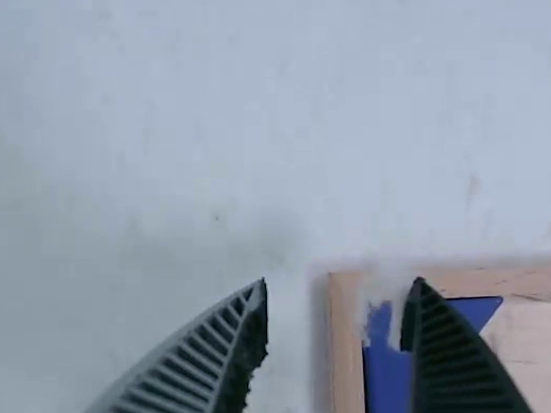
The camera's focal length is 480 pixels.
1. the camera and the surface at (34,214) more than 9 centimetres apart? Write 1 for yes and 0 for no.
1
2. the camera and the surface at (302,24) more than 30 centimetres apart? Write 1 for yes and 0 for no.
0
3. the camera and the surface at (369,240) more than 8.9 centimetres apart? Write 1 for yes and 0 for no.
1
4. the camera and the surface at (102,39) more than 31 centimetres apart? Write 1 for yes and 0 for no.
0
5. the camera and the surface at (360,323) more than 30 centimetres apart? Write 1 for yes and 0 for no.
0
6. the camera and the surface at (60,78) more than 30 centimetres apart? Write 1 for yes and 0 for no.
0
